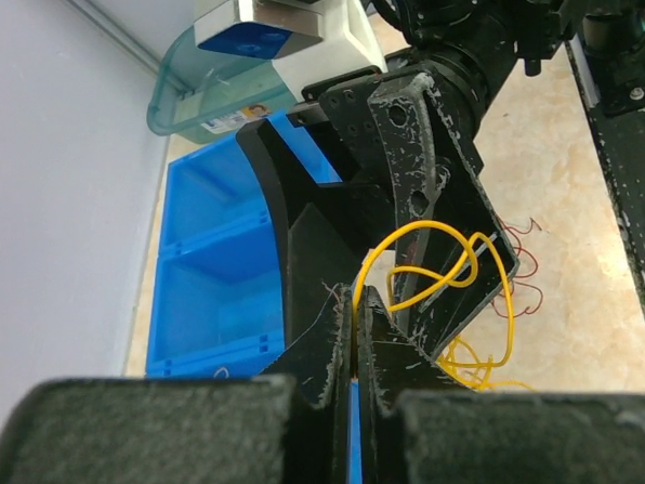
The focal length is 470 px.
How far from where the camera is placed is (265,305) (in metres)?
0.650

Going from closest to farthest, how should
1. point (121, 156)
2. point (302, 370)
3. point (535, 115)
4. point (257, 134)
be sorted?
point (302, 370) → point (257, 134) → point (535, 115) → point (121, 156)

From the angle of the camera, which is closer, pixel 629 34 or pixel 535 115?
pixel 629 34

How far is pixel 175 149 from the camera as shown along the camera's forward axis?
92.0 cm

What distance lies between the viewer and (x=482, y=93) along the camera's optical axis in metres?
0.236

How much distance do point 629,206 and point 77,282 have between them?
0.760 meters

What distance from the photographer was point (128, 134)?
89.4 centimetres

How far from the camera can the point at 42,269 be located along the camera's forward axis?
27.93 inches

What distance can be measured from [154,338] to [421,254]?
0.473 metres

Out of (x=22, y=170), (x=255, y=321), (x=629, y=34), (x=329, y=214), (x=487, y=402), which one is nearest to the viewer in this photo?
(x=487, y=402)

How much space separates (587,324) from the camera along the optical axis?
1.424ft

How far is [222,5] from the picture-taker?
173 mm

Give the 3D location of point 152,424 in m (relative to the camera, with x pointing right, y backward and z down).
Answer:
(-0.012, -0.034, 0.013)

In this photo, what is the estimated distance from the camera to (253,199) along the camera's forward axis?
745 mm

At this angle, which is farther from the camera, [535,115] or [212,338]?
[212,338]

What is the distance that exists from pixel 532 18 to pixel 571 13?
0.027 meters

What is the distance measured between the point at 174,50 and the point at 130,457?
99.9 cm

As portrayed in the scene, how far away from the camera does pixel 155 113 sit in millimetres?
844

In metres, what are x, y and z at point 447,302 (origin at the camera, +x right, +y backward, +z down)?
(0.053, -0.195, 0.026)

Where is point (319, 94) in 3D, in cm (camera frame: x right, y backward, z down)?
(-0.1, -21.7, -6.8)

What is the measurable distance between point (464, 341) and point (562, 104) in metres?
0.304

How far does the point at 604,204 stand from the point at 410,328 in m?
0.393

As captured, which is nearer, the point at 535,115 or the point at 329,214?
the point at 329,214
